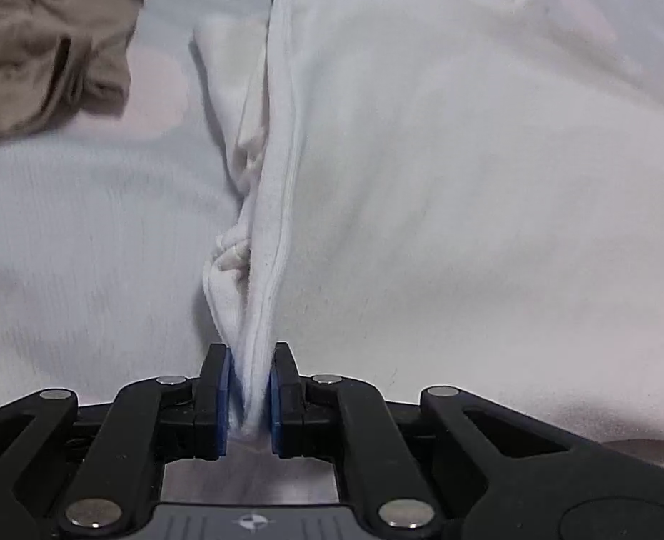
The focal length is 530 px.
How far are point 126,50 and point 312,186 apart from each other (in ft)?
0.44

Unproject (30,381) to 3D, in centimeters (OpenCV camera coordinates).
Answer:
(-10.4, 4.1, 16.3)

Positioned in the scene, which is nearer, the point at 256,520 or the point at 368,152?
the point at 256,520

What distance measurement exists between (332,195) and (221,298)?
2.71 inches

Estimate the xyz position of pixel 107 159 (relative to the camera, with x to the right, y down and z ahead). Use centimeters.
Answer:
(-9.6, -4.7, 21.2)

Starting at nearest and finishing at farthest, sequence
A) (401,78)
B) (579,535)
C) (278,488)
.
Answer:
1. (579,535)
2. (278,488)
3. (401,78)

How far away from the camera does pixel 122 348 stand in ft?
0.58

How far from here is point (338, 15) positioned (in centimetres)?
26.0

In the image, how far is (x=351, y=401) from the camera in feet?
0.32

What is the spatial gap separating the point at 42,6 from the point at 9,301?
6.97 inches

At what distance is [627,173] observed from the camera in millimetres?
283

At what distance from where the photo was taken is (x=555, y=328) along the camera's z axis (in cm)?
21.0

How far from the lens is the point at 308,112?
0.21 metres

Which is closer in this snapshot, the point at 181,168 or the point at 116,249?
the point at 116,249

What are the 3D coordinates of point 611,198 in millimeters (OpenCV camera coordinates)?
(153, -35, 260)

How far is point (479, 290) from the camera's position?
20.9 centimetres

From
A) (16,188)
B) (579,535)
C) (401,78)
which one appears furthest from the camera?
(401,78)

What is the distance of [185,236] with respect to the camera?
8.10 inches

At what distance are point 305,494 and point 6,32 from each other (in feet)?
0.82

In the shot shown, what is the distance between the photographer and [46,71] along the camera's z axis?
0.689 feet

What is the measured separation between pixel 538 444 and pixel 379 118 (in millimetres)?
176

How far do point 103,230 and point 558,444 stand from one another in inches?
7.00
